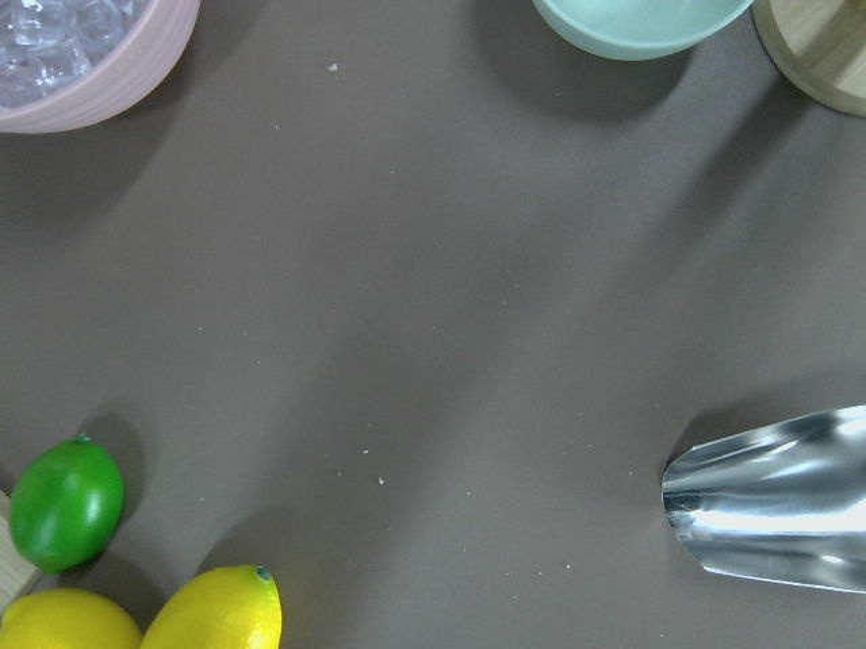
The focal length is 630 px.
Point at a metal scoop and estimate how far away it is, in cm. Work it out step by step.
Position in the image: (765, 503)
Endpoints: (763, 427), (763, 579)
Apparent size = 579 - 427 = 152 px
Physical size ~ 8.6 cm
Depth = focal length * physical size / apparent size = 630 * 8.6 / 152 = 35.6 cm
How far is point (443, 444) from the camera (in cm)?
36.8
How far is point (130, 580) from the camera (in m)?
0.375
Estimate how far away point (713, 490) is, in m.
0.350
